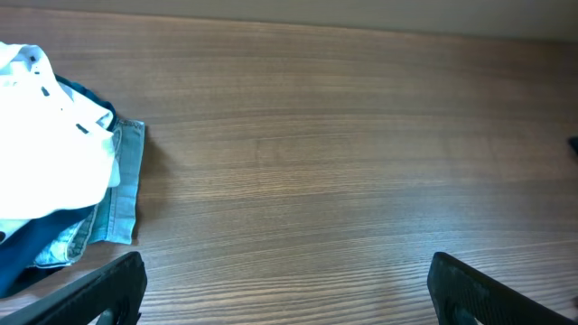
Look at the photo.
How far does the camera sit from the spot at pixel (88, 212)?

Estimated at 343mm.

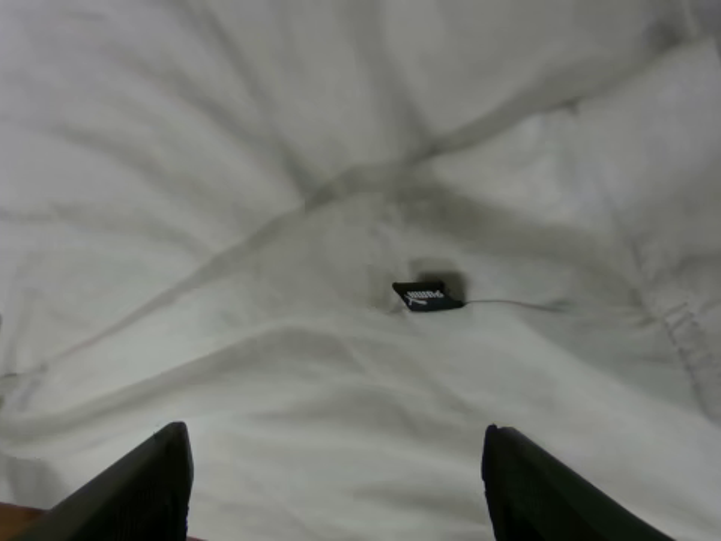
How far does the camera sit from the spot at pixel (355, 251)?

Estimated at 158mm.

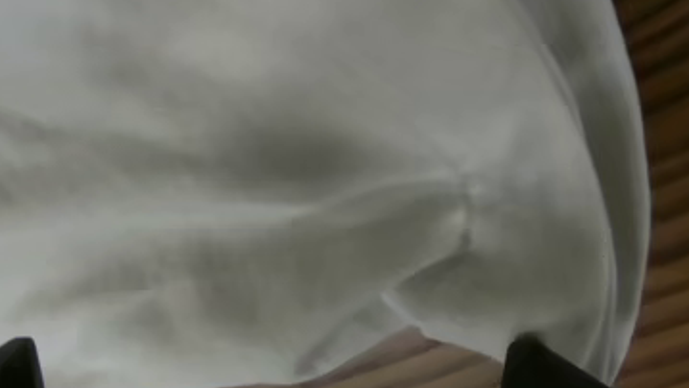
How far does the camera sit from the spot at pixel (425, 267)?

Estimated at 116mm.

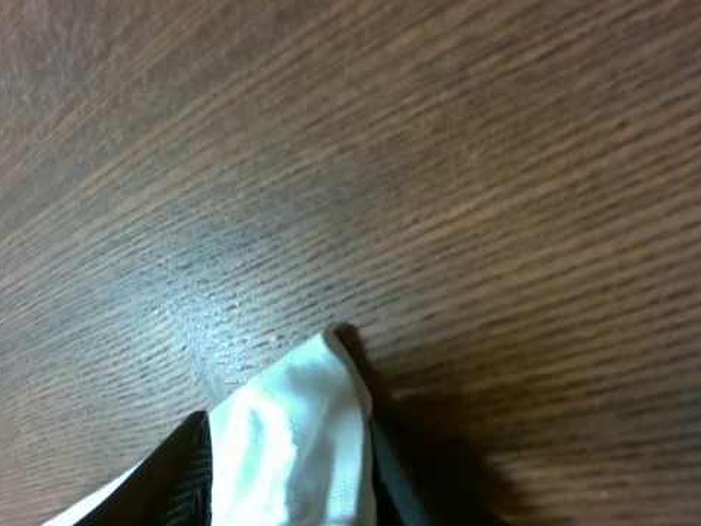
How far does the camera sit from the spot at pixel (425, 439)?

Estimated at 96mm.

